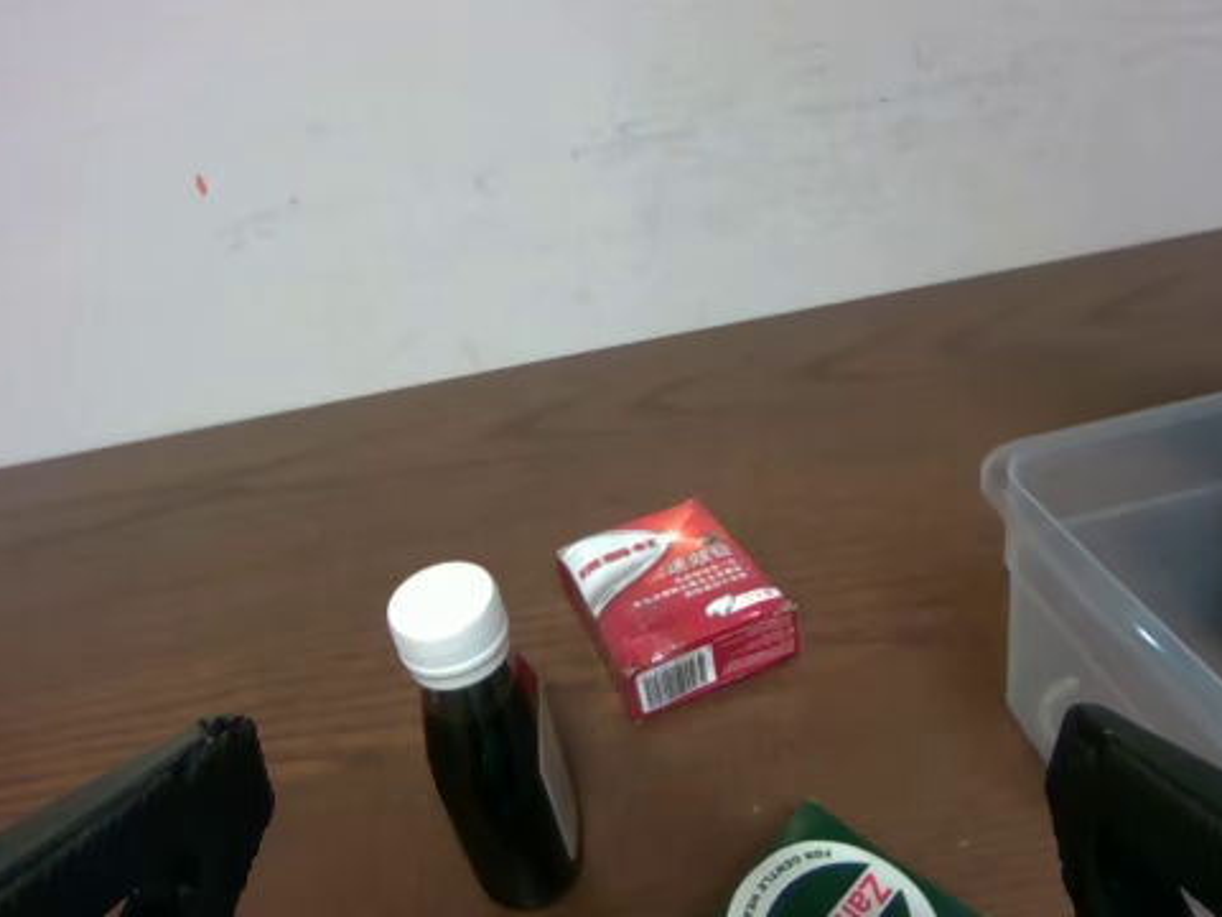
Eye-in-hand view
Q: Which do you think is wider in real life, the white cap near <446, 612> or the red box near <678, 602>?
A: red box
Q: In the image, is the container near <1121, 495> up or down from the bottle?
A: up
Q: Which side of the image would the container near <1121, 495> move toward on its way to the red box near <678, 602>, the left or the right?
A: left
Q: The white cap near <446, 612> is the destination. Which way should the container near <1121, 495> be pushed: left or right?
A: left
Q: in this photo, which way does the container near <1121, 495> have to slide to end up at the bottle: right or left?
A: left
